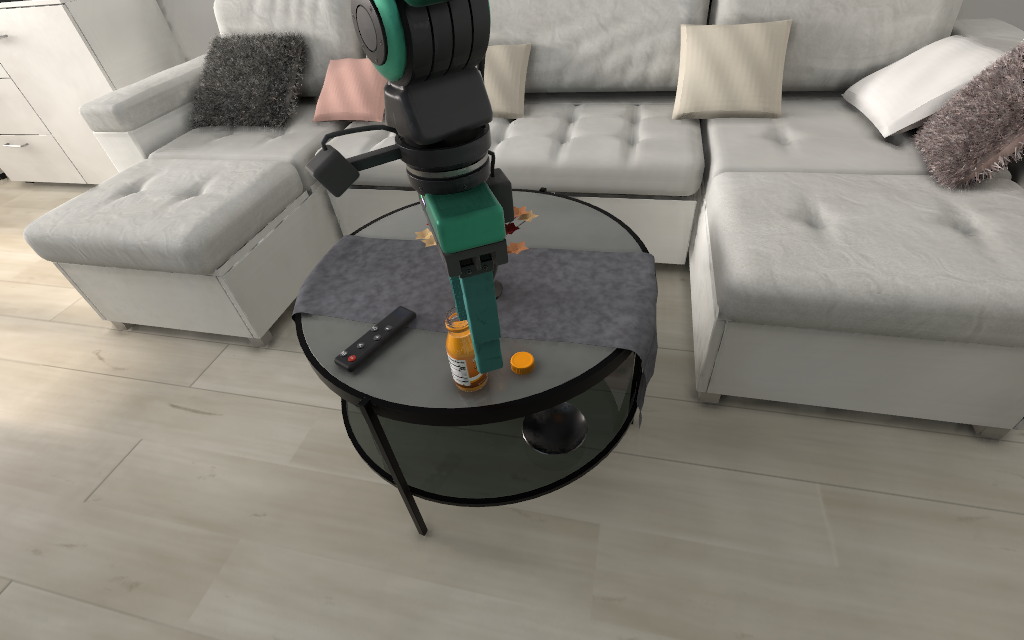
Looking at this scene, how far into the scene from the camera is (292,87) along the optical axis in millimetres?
1944

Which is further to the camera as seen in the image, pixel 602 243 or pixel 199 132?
pixel 199 132

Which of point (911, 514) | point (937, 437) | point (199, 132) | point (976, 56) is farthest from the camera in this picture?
point (199, 132)

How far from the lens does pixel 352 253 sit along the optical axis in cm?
112.8

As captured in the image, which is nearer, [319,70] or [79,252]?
[79,252]

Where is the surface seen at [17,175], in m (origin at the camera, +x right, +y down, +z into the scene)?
(-2.859, -0.835, 2.798)

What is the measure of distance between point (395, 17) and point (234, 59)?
6.959 feet

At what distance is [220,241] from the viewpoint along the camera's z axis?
138.3 cm

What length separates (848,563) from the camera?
0.982 m

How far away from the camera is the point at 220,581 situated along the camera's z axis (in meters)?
1.060

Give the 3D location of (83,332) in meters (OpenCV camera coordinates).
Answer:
(-1.558, 0.045, 1.761)

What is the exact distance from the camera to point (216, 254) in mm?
1374

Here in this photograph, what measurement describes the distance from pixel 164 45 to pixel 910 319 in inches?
129.52

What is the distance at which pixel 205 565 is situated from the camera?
1089 millimetres

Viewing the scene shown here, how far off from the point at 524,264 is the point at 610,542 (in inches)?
24.86

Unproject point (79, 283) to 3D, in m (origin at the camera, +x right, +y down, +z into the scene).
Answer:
(-1.427, -0.120, 1.597)

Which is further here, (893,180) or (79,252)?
(79,252)

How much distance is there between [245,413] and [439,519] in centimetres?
69.9

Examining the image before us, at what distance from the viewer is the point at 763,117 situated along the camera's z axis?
5.128ft

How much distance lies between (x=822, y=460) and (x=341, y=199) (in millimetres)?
1724

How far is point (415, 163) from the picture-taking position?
0.338 meters

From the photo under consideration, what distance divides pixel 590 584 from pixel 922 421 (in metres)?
0.934

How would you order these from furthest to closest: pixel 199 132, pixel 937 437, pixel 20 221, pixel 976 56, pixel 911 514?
pixel 20 221
pixel 199 132
pixel 976 56
pixel 937 437
pixel 911 514
